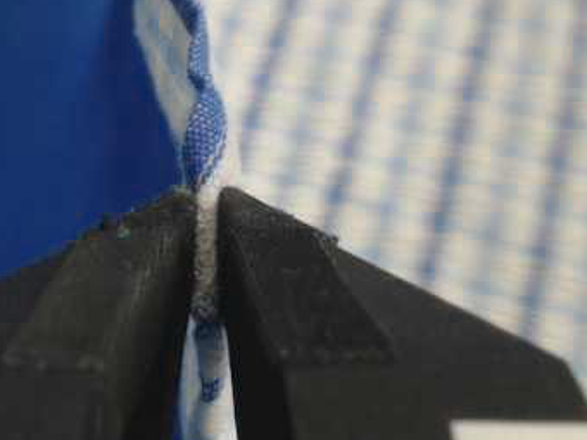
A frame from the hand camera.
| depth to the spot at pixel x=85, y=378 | 9.2 centimetres |
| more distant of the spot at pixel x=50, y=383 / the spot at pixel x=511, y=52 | the spot at pixel x=511, y=52 |
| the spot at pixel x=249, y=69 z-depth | 28.0 centimetres |
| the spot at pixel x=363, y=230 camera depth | 26.7 centimetres |
